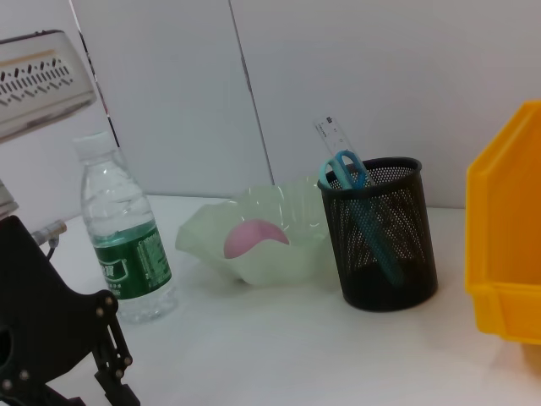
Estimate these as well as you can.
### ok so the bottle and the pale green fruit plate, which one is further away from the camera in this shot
The pale green fruit plate.

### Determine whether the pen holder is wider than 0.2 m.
No.

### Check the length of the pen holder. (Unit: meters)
0.132 m.

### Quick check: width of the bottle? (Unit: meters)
0.059 m.

